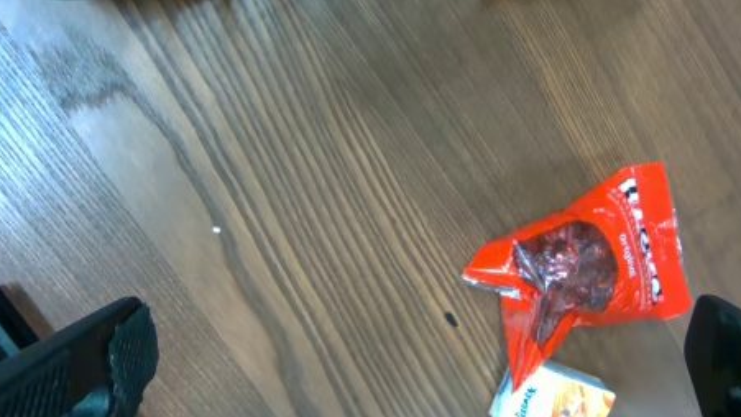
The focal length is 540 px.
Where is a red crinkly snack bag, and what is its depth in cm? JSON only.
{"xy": [587, 268], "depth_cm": 34.2}
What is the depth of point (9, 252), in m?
0.313
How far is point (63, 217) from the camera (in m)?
0.319
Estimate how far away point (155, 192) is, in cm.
32.9
